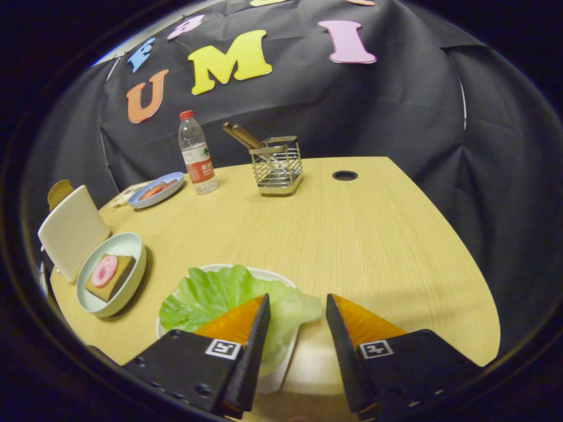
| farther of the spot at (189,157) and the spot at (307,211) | The spot at (189,157). |
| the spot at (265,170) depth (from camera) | 374 mm. |
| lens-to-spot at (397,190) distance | 313 mm. |
